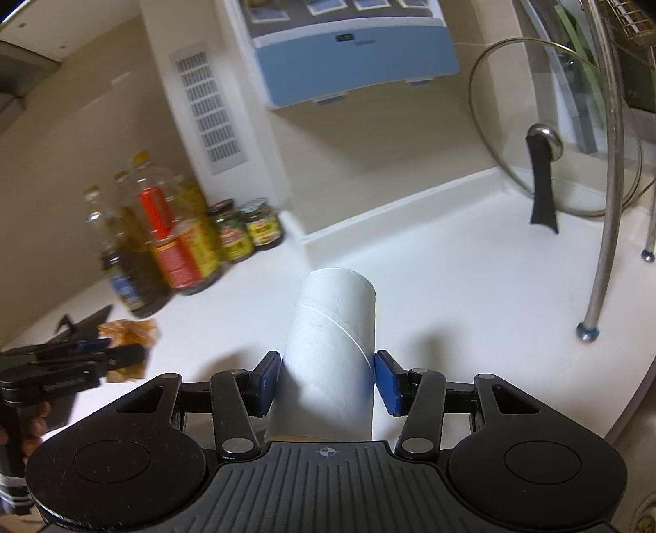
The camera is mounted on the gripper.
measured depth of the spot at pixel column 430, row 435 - 6 cm
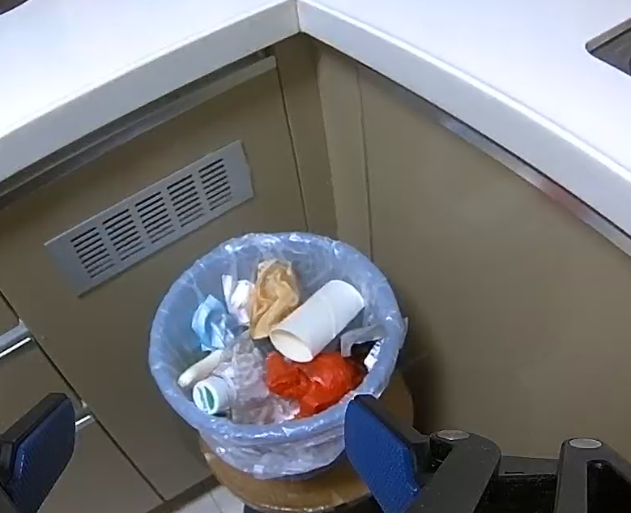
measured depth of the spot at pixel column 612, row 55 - 43 cm
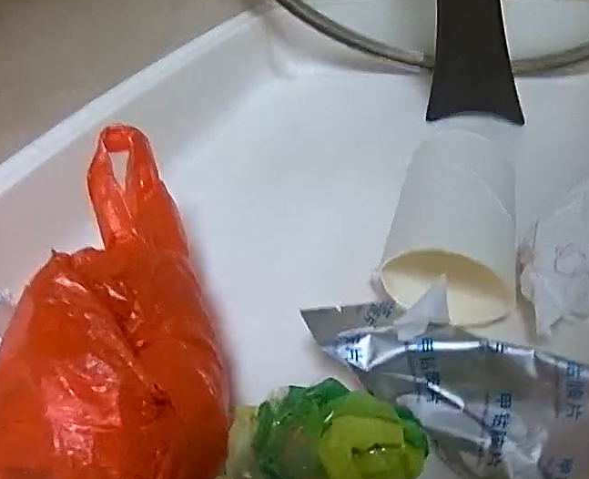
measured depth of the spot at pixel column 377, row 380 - 20 cm
